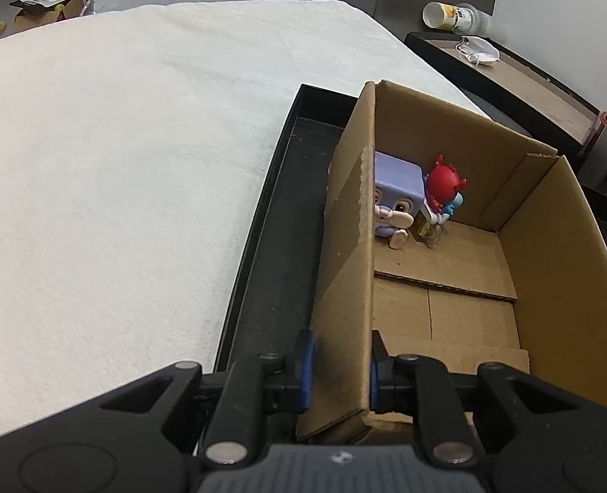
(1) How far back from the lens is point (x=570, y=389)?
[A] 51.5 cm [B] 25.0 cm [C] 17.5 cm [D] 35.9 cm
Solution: [C]
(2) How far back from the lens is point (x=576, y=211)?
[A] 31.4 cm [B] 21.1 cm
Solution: [B]
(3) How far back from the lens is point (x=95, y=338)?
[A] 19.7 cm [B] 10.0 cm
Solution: [A]
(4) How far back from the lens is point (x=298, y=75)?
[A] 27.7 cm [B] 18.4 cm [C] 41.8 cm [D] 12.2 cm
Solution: [C]
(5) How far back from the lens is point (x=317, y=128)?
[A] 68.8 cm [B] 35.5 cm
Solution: [B]
